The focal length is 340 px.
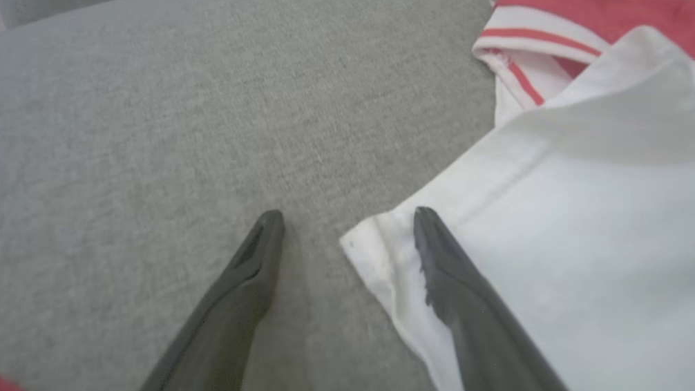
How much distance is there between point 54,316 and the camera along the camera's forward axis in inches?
3.51

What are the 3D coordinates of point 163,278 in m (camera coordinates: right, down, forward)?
(-0.052, 0.023, 0.095)

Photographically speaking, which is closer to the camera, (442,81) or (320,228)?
(320,228)

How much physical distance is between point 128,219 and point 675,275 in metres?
0.155

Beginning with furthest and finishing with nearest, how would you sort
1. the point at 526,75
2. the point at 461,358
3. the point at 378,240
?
the point at 526,75 → the point at 378,240 → the point at 461,358

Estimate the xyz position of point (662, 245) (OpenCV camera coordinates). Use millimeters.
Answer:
(85, 14, 88)

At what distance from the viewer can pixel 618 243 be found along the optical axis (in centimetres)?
9.1

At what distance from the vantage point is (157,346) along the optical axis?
86 mm

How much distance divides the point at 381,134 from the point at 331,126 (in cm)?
1.8

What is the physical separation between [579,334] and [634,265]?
2.5 centimetres

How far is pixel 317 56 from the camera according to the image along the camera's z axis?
14.0 centimetres

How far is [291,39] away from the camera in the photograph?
0.148m

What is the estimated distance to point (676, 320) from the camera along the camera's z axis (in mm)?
82

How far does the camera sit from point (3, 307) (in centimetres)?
9.0

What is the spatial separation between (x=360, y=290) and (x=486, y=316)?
34mm

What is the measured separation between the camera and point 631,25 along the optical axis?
12.7 cm

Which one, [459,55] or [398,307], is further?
[459,55]

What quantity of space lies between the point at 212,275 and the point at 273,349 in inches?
1.05

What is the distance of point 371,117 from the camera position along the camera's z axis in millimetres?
123

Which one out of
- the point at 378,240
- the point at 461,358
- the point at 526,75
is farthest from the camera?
the point at 526,75

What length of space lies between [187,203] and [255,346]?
0.161ft

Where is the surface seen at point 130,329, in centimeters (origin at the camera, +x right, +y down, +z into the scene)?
(-5.7, 3.6, 8.8)

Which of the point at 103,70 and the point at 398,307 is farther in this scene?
the point at 103,70
